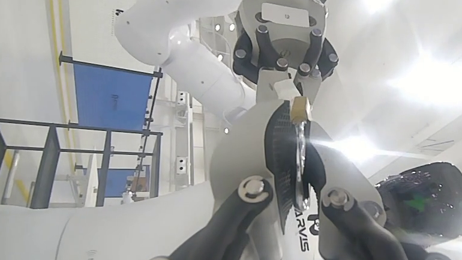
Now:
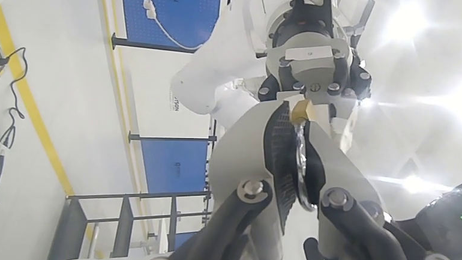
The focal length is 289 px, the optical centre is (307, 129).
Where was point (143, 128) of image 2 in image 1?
[77, 50]
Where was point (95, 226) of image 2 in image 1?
[14, 153]
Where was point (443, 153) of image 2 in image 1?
[386, 125]
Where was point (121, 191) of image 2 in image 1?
[47, 119]
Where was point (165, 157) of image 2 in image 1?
[101, 86]
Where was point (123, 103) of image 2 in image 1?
[55, 18]
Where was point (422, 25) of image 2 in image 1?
out of view
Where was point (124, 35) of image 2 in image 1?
out of view
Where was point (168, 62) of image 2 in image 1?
out of view
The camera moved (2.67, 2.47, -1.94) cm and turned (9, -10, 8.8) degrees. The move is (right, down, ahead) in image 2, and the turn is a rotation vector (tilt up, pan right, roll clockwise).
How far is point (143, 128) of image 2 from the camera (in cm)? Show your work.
Same point in image 1: (77, 50)
Lens distortion: too large to triangulate
Estimated depth ≈ 400.3 cm
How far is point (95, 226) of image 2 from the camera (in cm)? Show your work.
Same point in image 1: (14, 153)
Lens distortion: too large to triangulate
Estimated depth ≈ 251.5 cm
